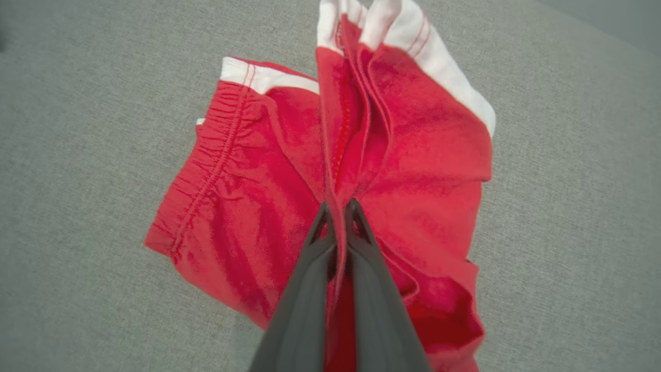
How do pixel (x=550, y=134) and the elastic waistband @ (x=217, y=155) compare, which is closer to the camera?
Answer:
the elastic waistband @ (x=217, y=155)
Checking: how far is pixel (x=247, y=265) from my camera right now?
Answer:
138 millimeters
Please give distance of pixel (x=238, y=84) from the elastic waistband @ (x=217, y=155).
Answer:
43 millimeters
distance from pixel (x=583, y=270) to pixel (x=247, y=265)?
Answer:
235 millimeters
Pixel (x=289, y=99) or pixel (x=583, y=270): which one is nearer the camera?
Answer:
pixel (x=289, y=99)
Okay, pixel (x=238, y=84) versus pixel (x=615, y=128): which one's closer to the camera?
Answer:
pixel (x=238, y=84)
